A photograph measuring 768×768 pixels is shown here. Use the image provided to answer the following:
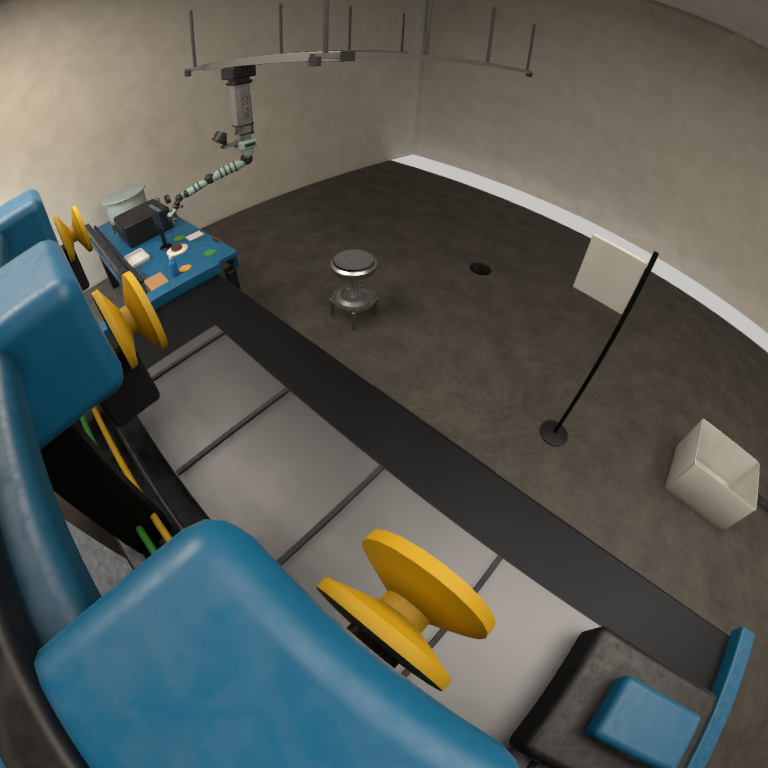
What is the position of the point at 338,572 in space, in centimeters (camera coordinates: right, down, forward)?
(-17.0, 70.4, 132.6)

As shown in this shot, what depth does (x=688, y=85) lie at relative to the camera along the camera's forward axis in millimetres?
3326

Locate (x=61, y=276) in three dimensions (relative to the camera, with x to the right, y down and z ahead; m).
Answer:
(-0.638, -0.213, 0.560)

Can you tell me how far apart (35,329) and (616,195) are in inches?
296.85

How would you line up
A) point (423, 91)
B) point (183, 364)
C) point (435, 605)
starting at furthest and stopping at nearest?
point (423, 91), point (183, 364), point (435, 605)

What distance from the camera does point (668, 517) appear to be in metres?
2.477

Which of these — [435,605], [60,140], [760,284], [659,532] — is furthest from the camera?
[760,284]

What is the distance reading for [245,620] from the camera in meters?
0.248

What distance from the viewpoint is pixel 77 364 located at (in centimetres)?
64.0

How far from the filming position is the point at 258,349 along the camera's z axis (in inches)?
88.59

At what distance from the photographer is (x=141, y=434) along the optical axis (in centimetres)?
180.7

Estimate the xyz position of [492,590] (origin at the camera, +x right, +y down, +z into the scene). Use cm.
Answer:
(41.2, 78.5, 129.2)

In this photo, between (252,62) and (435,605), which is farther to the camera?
(252,62)

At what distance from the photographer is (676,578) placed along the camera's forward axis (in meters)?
2.132

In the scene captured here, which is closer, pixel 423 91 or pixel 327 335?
pixel 327 335

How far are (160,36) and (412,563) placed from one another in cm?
573.5

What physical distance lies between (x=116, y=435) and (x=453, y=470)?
1.818 metres

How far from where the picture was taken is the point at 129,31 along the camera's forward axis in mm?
2455

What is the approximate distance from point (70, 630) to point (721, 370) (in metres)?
5.822

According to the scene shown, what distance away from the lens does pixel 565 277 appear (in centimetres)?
462.0

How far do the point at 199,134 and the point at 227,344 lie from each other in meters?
4.171

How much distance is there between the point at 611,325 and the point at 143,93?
641.9 centimetres

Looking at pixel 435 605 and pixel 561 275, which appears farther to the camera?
pixel 561 275
